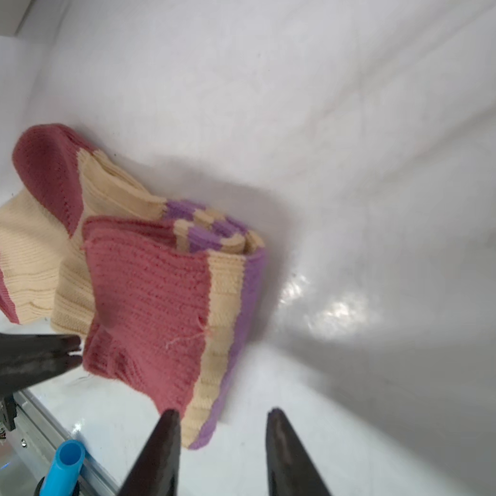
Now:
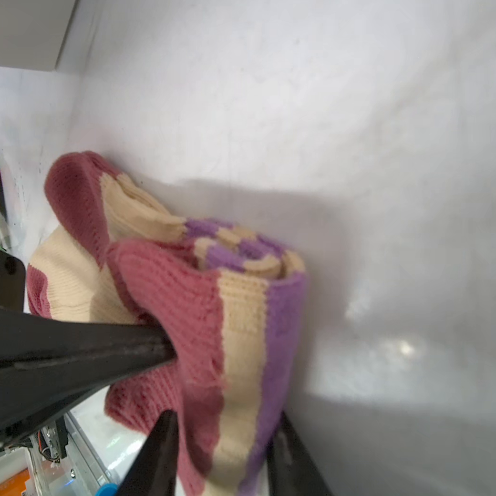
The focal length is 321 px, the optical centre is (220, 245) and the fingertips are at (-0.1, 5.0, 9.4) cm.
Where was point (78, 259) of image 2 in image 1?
[44, 226]
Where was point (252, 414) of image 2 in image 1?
[226, 350]
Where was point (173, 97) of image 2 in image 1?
[150, 83]
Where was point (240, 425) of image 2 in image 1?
[217, 360]
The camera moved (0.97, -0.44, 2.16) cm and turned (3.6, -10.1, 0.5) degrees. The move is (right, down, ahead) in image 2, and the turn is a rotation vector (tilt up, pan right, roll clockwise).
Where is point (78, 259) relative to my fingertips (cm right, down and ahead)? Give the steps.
In image 1: (44, 226)
Lens distortion: small
Without the rotation = (44, 226) rotated by (-3.6, 10.1, -0.5) degrees = (112, 248)
Disparity in x = 112 − 78 = 34 px
Pixels from centre = 112 − 220 = -108 px
Depth = (focal length × move right − pixels from centre × move ahead) ÷ disparity = (321 × 0.97 − (-108) × 2.16) ÷ 34 = (311.37 − (-233.28)) ÷ 34 = 544.65 ÷ 34 = 16.0 cm
Right of the camera = (x − centre x) × depth ÷ focal length = (78 − 220) × 16.0 ÷ 321 = -7.1 cm
Down from the camera = (y − centre y) × depth ÷ focal length = (259 − 245) × 16.0 ÷ 321 = 0.7 cm
From the fingertips = (right, down, depth) − fingertips = (-7.1, 0.7, 16.0) − (-0.1, 5.0, 9.4) = (-7.0, -4.3, 6.6) cm
Would the fingertips close on that exact spot? no
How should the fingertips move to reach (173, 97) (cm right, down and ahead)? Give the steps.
In image 1: (150, 83)
Lens distortion: small
Without the rotation = (150, 83) rotated by (-3.6, 10.1, -0.5) degrees = (208, 111)
Disparity in x = 208 − 173 = 35 px
Pixels from centre = 208 − 220 = -12 px
Depth = (focal length × move right − pixels from centre × move ahead) ÷ disparity = (321 × 0.97 − (-12) × 2.16) ÷ 35 = (311.37 − (-25.92)) ÷ 35 = 337.29 ÷ 35 = 9.6 cm
Right of the camera ≈ -1.4 cm
Down from the camera ≈ -4.2 cm
From the fingertips = (right, down, depth) − fingertips = (-1.4, -4.2, 9.6) − (-0.1, 5.0, 9.4) = (-1.3, -9.2, 0.2) cm
Would the fingertips close on that exact spot? no
